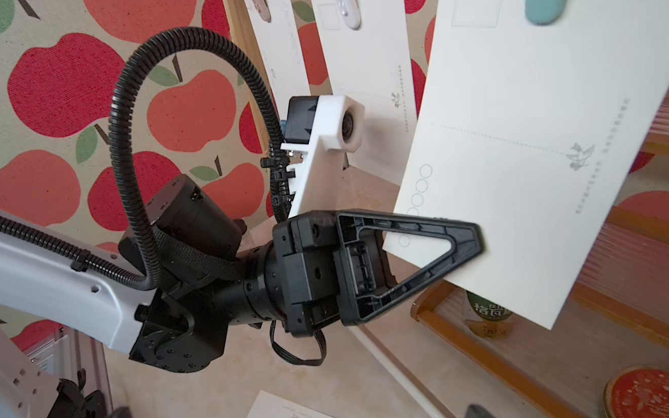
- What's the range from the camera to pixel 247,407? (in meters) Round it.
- 0.48 meters
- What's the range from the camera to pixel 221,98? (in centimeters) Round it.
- 71 centimeters
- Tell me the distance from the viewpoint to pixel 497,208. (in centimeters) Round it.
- 18 centimeters
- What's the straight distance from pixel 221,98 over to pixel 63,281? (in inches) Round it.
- 23 inches
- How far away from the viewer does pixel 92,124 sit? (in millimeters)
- 579 millimeters
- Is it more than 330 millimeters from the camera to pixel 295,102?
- no
